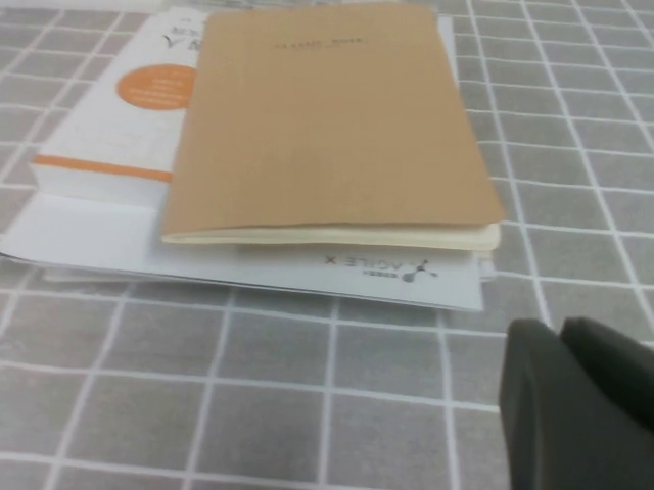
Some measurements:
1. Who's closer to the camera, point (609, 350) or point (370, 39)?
point (609, 350)
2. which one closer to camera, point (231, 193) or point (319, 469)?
point (319, 469)
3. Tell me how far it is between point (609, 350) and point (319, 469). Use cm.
15.0 cm
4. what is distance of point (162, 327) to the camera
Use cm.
26.9 cm
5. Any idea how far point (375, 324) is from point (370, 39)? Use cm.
17.5 cm
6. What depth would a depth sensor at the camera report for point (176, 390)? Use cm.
24.7 cm
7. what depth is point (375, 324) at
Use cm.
27.1 cm
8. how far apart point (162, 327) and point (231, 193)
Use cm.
6.6 cm
